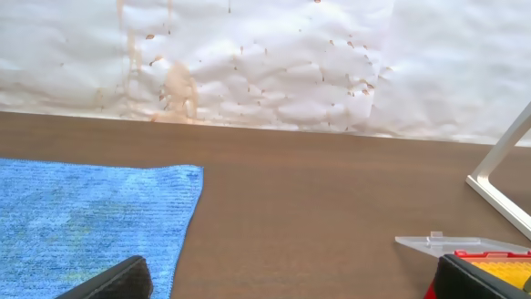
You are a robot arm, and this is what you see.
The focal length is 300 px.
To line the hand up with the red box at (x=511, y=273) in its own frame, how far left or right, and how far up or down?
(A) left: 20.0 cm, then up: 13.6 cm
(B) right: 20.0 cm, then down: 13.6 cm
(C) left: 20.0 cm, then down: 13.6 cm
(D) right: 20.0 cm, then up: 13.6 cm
B
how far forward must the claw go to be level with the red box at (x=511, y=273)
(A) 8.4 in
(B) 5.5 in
B
